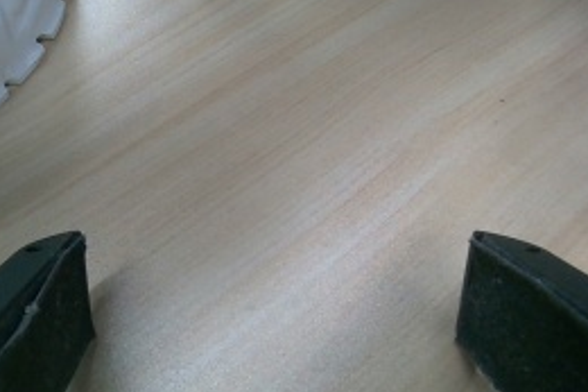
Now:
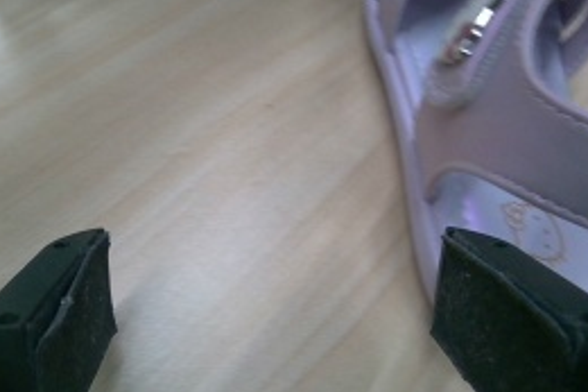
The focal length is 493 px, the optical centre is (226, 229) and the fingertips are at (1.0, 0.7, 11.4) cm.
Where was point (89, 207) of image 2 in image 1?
[316, 202]
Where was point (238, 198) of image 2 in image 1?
[481, 203]
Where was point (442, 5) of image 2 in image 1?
out of view
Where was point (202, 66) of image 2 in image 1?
[421, 53]
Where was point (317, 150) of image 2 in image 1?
[565, 154]
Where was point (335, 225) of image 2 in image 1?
out of view
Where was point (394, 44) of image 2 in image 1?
out of view
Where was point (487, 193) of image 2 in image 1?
out of view
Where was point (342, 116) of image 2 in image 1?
out of view
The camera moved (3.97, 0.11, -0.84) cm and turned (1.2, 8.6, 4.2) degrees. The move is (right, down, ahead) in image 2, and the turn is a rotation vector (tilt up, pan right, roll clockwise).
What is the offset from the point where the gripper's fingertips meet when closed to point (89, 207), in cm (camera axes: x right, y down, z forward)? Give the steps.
In image 1: (316, 202)
Lens distortion: small
Corrected for the turn = (316, 202) rotated by (-1.2, -8.6, -4.2) degrees = (239, 209)
Disparity in x = 239 - 89 = 150 px
Pixels from centre = 239 - 226 = 13 px
Depth = (focal length * move right - pixels from centre * move ahead) / disparity = (493 * 3.97 - 13 * (-0.84)) / 150 = (1957.21 - (-10.92)) / 150 = 1968.13 / 150 = 13.1 cm
Right of the camera = (x - centre x) * depth / focal length = (89 - 226) * 13.1 / 493 = -3.6 cm
Down from the camera = (y - centre y) * depth / focal length = (207 - 229) * 13.1 / 493 = -0.6 cm
From the fingertips = (right, down, depth) - fingertips = (-3.6, -0.6, 13.1) - (1.0, 0.7, 11.4) = (-4.6, -1.3, 1.7) cm
If I closed now, would that point be between the fingertips? no
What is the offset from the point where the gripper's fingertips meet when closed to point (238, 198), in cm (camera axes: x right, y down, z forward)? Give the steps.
In image 1: (481, 203)
Lens distortion: small
Corrected for the turn = (481, 203) rotated by (-1.2, -8.6, -4.2) degrees = (391, 200)
Disparity in x = 391 - 238 = 153 px
Pixels from centre = 391 - 226 = 165 px
Depth = (focal length * move right - pixels from centre * move ahead) / disparity = (493 * 3.97 - 165 * (-0.84)) / 153 = (1957.21 - (-138.6)) / 153 = 2095.81 / 153 = 13.7 cm
Right of the camera = (x - centre x) * depth / focal length = (238 - 226) * 13.7 / 493 = 0.3 cm
Down from the camera = (y - centre y) * depth / focal length = (198 - 229) * 13.7 / 493 = -0.9 cm
From the fingertips = (right, down, depth) - fingertips = (0.3, -0.9, 13.7) - (1.0, 0.7, 11.4) = (-0.7, -1.6, 2.3) cm
If I closed now, would that point be between the fingertips? no
